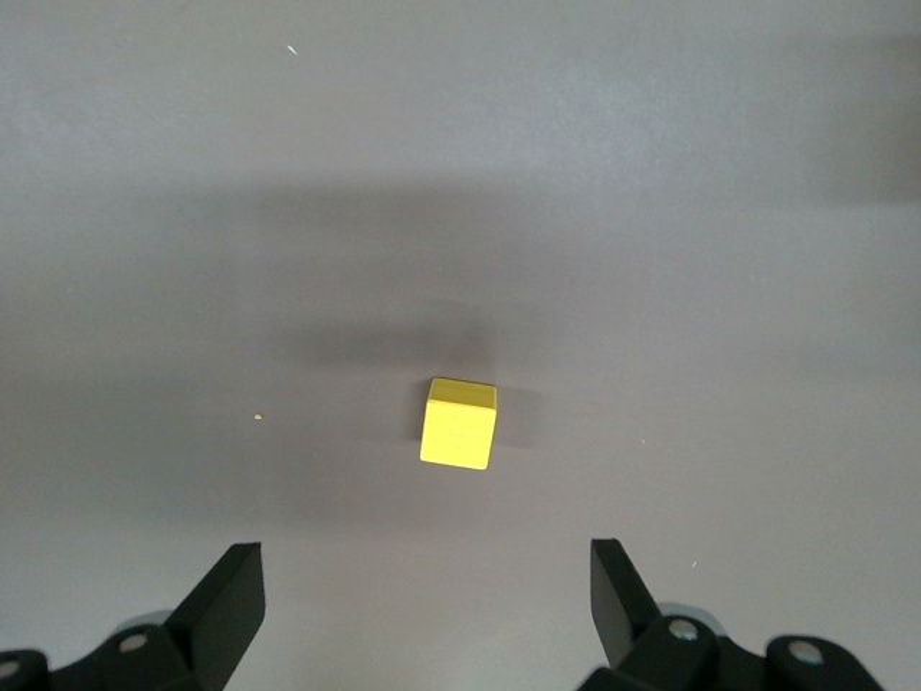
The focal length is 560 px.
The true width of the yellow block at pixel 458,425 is 5.0 centimetres.
